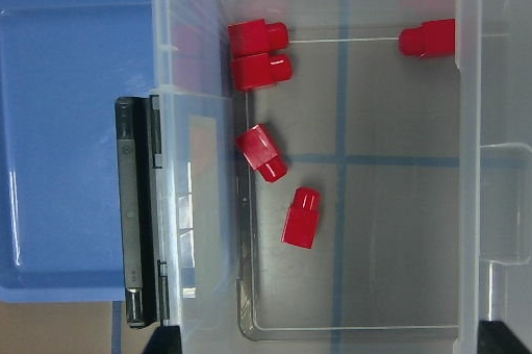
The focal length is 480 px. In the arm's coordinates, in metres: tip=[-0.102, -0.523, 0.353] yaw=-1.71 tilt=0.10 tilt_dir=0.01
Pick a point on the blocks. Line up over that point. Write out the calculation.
Blocks: pixel (302, 217)
Going straight down, the gripper lands at: (310, 215)
Error right in the picture ≈ -0.008 m
Error up in the picture ≈ -0.001 m
Picture right, in the arm's axes = (cos(yaw), sin(yaw)) = (cos(-1.71), sin(-1.71)) = (-0.139, -0.990)
Picture up, in the arm's axes = (-sin(yaw), cos(yaw)) = (0.990, -0.139)
Move = error right * picture right + error up * picture up = -0.008 * (-0.139, -0.990) + (-0.001) * (0.990, -0.139) = (0.000, 0.008) m
Goal = tip + move = (-0.102, -0.523) + (0.000, 0.008) = (-0.102, -0.515) m
Distance to move = sqrt(0.000^2 + 0.008^2) = 0.008 m
Already lined up (within 0.02 m)? 0.008 < 0.02, so yes
